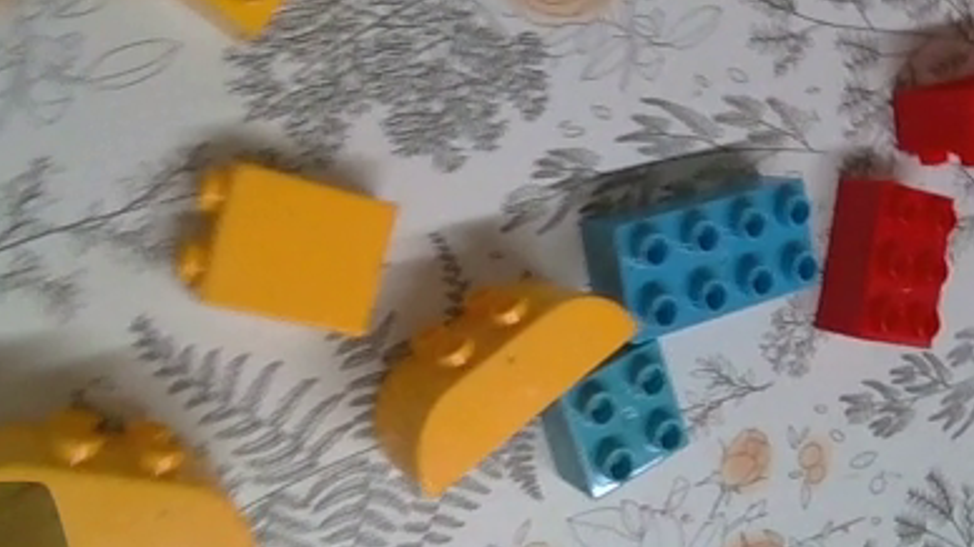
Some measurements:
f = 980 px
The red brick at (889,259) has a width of 36 mm.
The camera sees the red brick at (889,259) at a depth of 289 mm.
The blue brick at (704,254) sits 256 mm from the camera.
